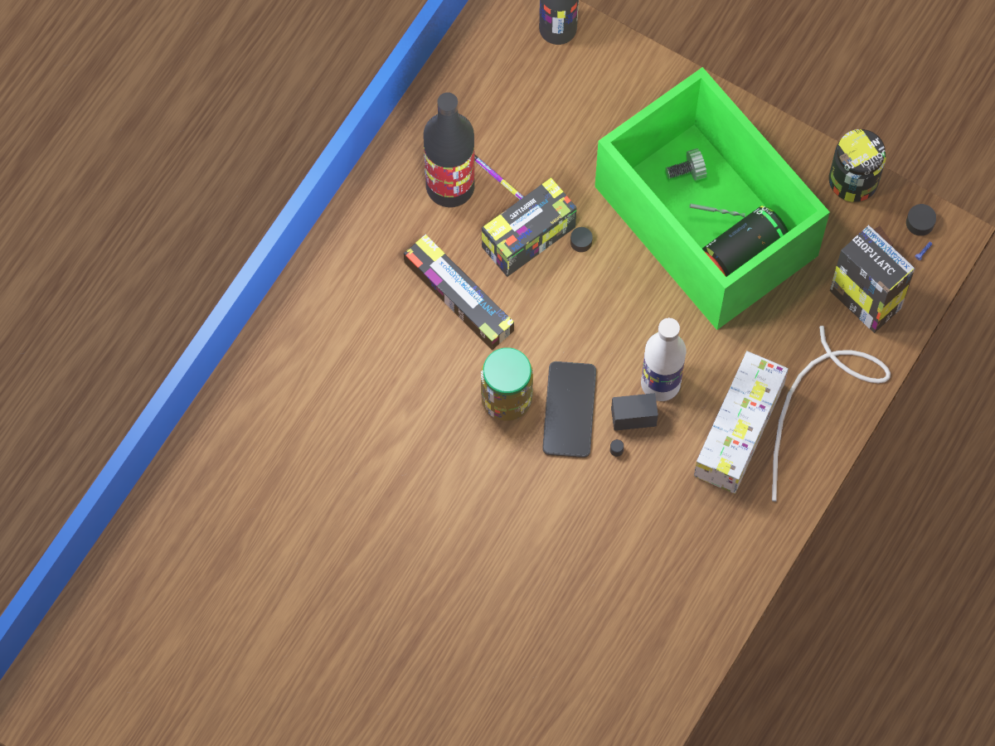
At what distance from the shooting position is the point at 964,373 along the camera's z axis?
533.9 cm

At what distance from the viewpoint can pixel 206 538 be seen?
4.521 metres

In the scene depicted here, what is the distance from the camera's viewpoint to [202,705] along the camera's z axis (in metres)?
4.433

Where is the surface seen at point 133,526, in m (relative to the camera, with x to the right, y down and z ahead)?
(-0.540, 0.228, 4.527)

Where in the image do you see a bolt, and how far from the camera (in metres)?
[689, 167], 4.694 metres

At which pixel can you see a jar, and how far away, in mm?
(857, 165), 4607 mm

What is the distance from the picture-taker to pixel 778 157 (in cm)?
454.9

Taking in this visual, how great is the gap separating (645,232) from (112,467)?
885 mm

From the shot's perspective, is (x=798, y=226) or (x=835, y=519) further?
(x=835, y=519)

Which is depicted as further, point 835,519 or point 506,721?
point 835,519

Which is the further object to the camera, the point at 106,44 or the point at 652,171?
the point at 106,44

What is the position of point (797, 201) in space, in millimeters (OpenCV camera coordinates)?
(449, -257, 4570)

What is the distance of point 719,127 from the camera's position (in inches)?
183.50

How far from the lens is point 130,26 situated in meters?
5.570

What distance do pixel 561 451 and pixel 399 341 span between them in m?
0.303

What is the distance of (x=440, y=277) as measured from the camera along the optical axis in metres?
4.622

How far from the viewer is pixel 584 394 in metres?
4.591

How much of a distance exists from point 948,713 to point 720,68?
4.102ft

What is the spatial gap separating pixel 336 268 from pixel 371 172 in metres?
0.167
